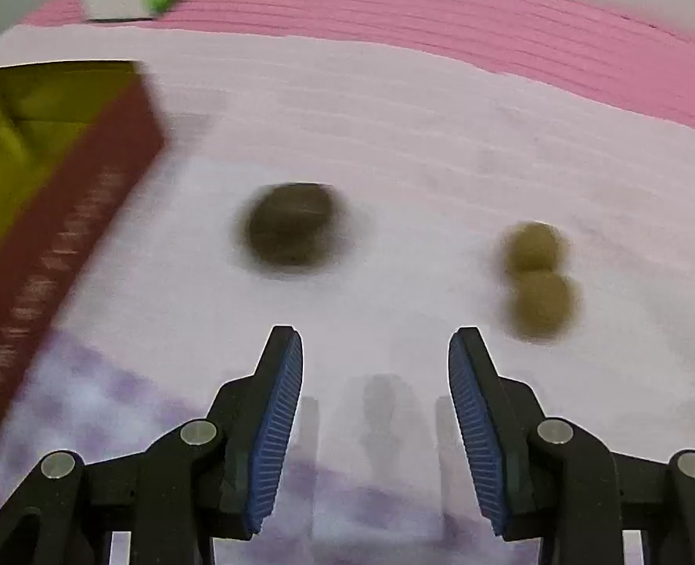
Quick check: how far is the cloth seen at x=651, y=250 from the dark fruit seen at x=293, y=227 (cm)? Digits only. 15.7
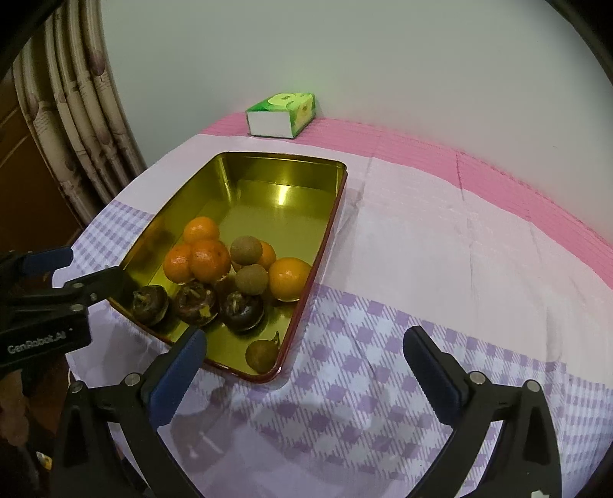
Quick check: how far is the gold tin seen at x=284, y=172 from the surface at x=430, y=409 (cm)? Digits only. 29.8
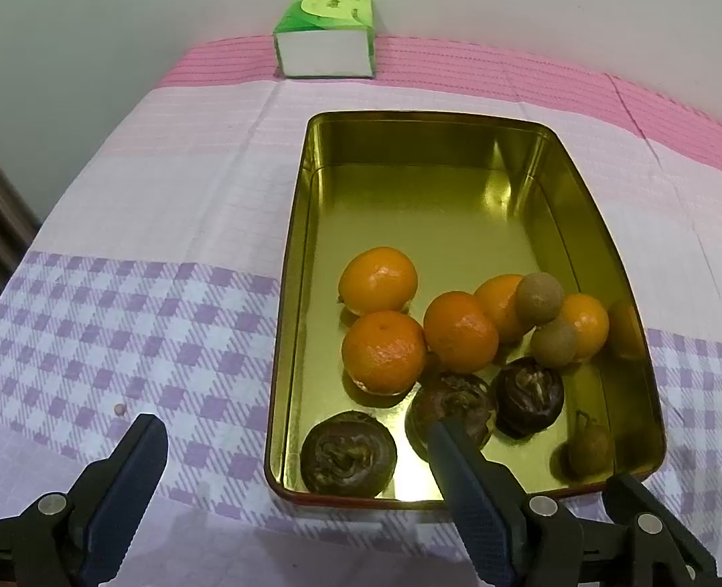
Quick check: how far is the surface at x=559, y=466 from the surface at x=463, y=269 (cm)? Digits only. 12.7
